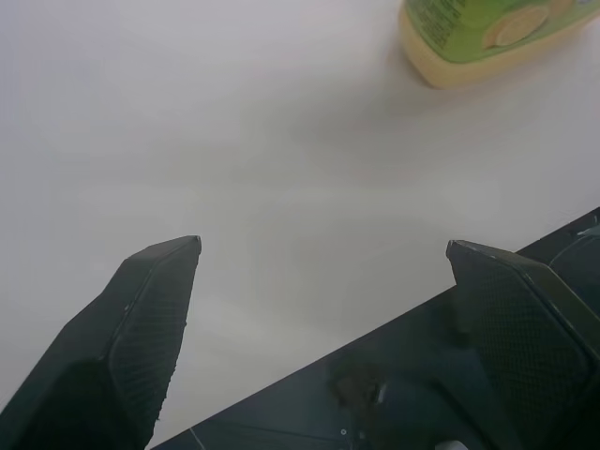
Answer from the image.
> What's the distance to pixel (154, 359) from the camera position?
70 mm
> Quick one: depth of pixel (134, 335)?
63 mm
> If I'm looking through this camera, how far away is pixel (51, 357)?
57 mm
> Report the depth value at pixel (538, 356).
65 mm
